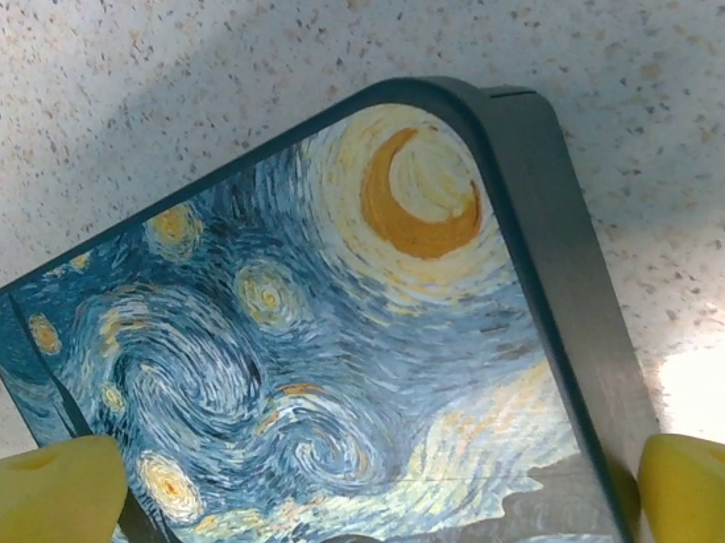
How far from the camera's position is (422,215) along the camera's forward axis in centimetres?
8.0

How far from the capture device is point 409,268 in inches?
3.27

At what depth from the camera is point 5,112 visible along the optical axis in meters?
0.245

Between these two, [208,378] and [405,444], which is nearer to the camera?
[405,444]

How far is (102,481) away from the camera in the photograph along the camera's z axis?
0.293ft

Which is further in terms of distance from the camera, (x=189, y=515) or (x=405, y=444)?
(x=189, y=515)

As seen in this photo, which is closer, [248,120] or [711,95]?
[711,95]

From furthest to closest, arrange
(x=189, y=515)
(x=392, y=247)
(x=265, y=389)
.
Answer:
(x=189, y=515), (x=265, y=389), (x=392, y=247)

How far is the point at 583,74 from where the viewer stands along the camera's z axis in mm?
128

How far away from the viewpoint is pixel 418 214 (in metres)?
0.080

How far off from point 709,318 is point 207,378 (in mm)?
127

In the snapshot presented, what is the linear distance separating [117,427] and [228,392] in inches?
1.93

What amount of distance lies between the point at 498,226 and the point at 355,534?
0.245 ft

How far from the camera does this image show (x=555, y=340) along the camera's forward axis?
79 mm

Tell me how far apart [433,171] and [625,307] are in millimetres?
93

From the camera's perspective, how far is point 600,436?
3.18 inches

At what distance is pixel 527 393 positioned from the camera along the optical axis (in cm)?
8.2

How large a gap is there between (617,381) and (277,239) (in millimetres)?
76

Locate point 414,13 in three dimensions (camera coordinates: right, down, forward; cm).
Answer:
(1.5, -7.2, 14.3)

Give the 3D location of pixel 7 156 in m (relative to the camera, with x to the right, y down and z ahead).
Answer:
(-0.176, -0.057, 0.256)

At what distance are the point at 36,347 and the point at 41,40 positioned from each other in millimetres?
144

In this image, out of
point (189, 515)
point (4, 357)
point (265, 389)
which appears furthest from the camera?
point (4, 357)

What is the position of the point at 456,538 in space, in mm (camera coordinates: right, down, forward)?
(18, 50, 96)
